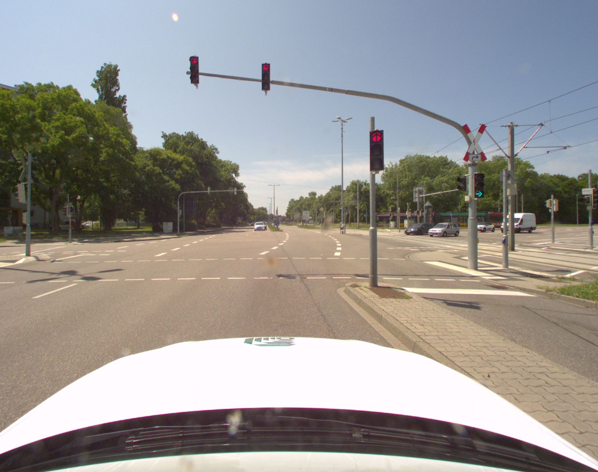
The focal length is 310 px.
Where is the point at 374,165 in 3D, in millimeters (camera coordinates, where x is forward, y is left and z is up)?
(6376, -1464, 1418)

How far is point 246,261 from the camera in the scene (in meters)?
11.5

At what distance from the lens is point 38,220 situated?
47.6 m

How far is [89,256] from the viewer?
45.0ft

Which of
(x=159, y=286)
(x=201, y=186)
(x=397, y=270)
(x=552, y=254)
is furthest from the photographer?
(x=201, y=186)

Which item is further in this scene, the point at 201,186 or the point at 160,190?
the point at 201,186

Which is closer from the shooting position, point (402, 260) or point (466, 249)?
point (402, 260)

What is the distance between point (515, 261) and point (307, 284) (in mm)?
10761

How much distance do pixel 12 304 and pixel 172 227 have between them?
3768cm

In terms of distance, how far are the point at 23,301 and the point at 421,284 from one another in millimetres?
8764

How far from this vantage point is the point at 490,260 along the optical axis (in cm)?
1411

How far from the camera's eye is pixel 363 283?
6.90 meters

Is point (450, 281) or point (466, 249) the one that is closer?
point (450, 281)

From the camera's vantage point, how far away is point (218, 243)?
21833 millimetres

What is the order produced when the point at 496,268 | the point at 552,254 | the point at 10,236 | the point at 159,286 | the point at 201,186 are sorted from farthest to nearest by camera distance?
the point at 201,186
the point at 10,236
the point at 552,254
the point at 496,268
the point at 159,286

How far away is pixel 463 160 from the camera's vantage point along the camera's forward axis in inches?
426

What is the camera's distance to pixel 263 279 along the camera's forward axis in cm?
807

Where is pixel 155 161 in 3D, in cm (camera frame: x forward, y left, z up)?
(3837, 1905, 975)

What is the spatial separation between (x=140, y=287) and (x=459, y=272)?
933 cm

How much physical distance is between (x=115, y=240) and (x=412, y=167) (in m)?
73.0

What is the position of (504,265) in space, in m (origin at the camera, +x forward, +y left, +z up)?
(11.89, -7.13, -0.98)

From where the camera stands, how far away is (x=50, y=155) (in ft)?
86.7

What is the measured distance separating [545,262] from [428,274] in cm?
722
